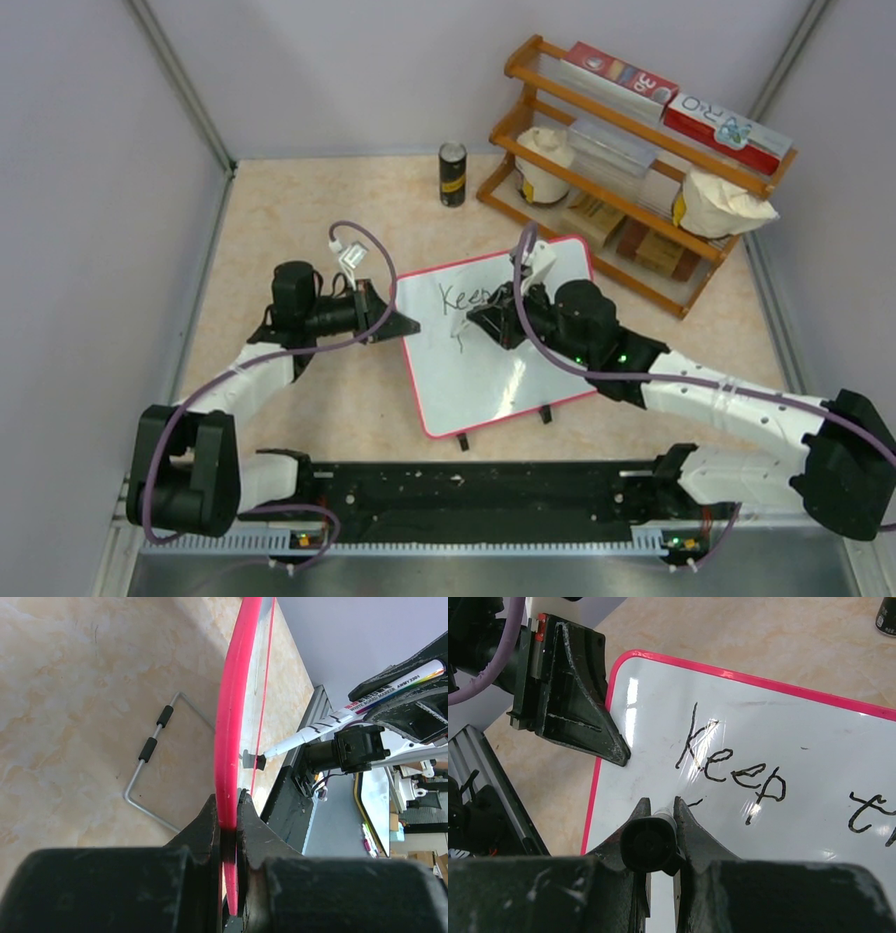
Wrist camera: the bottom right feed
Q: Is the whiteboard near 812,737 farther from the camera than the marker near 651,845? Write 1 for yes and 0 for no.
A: 1
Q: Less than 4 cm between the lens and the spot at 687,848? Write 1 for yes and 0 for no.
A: 0
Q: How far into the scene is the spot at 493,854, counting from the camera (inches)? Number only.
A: 16.3
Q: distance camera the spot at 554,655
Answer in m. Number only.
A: 0.217
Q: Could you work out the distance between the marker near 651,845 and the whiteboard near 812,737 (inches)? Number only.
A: 5.4
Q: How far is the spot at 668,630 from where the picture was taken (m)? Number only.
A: 0.528
